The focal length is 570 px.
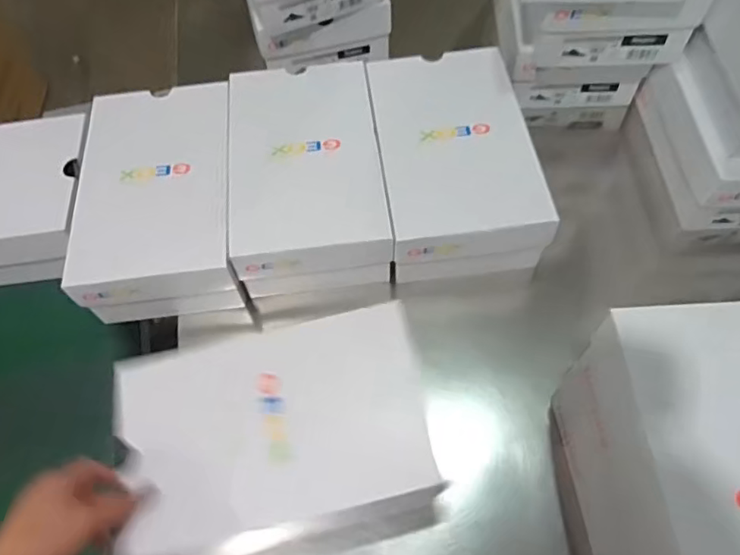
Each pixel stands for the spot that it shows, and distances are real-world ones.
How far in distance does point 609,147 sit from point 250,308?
0.597 meters

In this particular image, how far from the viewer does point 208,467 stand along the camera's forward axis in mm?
581

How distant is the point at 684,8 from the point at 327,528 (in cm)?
70.0

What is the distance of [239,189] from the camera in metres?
0.659

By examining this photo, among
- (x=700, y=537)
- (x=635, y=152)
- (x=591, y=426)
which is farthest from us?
(x=635, y=152)

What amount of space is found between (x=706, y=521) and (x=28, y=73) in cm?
211.8

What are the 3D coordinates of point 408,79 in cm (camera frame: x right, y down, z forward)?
(4.9, -25.8, 73.3)

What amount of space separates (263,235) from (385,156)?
0.575 ft

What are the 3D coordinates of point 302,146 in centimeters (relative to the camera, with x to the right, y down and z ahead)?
(-8.4, -16.1, 68.8)

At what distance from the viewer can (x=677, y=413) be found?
0.412m

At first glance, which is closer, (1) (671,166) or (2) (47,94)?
(1) (671,166)

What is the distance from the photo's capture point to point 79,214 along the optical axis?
0.652m

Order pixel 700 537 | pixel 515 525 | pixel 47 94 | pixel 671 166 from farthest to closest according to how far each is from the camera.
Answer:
pixel 47 94 → pixel 671 166 → pixel 515 525 → pixel 700 537

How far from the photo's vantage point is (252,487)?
589 millimetres

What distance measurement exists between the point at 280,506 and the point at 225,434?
9.4cm

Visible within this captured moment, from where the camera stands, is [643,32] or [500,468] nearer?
[500,468]

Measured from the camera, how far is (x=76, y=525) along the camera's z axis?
42.6cm

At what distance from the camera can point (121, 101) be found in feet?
2.376

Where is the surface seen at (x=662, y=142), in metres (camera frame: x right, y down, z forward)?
(0.394, -0.184, 0.772)

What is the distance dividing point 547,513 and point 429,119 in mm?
464

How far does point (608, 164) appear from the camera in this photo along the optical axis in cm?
89.9

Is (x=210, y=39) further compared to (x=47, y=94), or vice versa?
(x=47, y=94)

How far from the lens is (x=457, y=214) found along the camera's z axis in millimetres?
637
